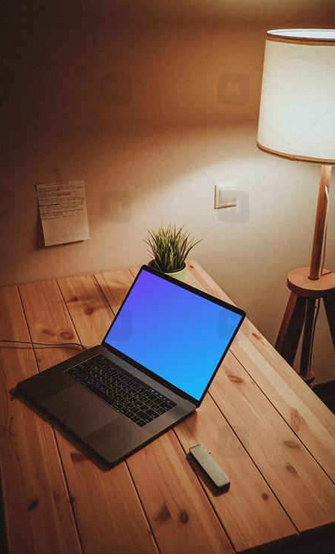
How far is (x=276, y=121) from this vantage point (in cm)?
146

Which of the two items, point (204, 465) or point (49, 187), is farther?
point (49, 187)

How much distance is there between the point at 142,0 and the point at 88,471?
1.31m

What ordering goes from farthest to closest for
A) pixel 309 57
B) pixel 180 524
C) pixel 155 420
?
1. pixel 309 57
2. pixel 155 420
3. pixel 180 524

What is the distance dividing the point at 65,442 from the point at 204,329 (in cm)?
40

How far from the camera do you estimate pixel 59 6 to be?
146 cm

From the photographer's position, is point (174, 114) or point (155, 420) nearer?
point (155, 420)

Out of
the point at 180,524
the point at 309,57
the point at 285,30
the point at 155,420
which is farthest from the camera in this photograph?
the point at 285,30

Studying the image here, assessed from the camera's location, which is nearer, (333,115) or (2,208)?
(333,115)

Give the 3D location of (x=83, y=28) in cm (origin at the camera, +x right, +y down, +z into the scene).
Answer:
(-24, -71, 150)

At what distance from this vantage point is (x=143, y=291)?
4.34 feet

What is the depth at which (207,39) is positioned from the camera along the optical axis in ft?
5.33

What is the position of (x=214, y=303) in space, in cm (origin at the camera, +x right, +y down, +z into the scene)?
(11, 6, 116)

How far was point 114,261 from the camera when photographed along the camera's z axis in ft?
5.99

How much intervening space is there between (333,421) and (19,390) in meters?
0.74

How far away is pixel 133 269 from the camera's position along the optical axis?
183cm

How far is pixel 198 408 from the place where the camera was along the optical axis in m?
1.16

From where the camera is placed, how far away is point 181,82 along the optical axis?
1646 millimetres

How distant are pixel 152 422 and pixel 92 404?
153 millimetres

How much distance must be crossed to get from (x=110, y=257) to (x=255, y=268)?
61 cm

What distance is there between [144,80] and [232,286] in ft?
2.77

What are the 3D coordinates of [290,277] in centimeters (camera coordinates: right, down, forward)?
(43, 0, 173)

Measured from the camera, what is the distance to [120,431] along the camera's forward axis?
106cm
